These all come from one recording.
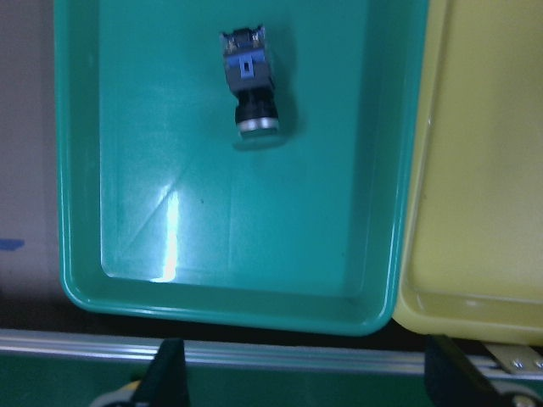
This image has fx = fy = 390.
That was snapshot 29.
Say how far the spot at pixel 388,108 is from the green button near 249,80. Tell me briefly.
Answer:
About 9.7 cm.
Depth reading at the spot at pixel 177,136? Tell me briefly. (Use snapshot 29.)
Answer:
Approximately 29.6 cm.
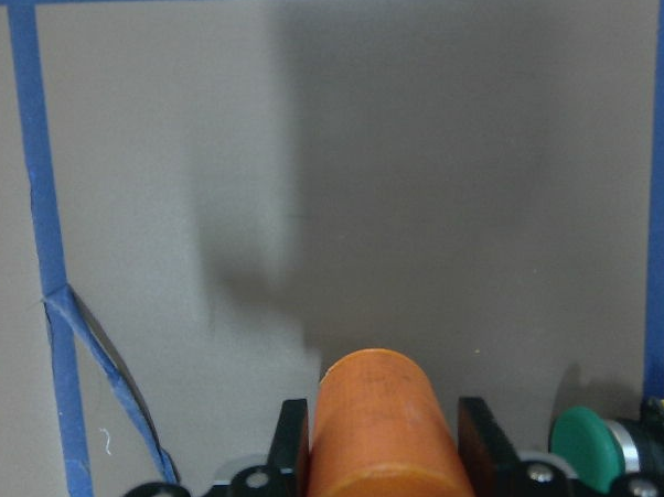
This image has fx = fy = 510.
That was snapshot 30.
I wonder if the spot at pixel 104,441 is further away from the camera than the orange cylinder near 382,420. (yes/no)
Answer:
Yes
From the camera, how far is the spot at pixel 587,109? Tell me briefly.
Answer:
Maybe 19.5 cm.
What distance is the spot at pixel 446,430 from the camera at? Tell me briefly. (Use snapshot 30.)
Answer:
Maybe 15.5 cm.
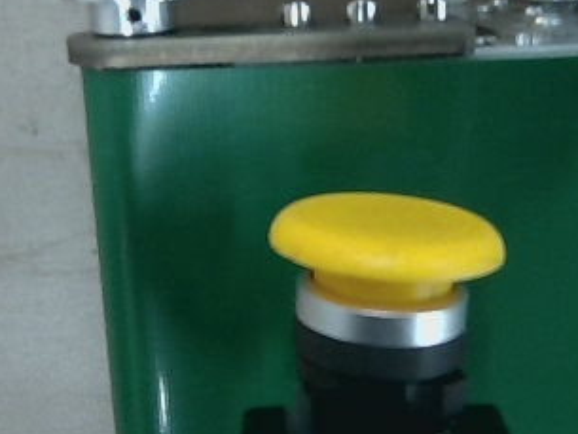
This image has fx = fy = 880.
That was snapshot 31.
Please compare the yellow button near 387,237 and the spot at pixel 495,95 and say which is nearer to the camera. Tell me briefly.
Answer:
Looks like the yellow button near 387,237.
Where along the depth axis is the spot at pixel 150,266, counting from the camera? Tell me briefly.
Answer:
18.4 cm.
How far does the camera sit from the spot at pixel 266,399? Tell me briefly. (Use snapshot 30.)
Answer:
Approximately 20.7 cm.
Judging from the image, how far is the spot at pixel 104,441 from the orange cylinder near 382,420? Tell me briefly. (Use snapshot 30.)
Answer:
It comes to 12.4 cm.
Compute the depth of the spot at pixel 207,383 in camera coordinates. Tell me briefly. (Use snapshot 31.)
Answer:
Its depth is about 19.3 cm.
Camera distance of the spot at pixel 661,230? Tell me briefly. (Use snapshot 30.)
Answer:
Close to 20.2 cm.
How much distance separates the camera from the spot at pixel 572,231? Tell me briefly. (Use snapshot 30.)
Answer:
About 20.1 cm.
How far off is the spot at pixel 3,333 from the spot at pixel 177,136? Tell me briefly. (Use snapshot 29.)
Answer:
Straight line: 19.1 cm.
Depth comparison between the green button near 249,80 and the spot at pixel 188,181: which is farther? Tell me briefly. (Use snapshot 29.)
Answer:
The spot at pixel 188,181 is deeper.
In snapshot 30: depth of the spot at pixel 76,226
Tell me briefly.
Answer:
I'd estimate 19.6 cm.
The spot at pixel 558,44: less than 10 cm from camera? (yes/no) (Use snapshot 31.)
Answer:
No
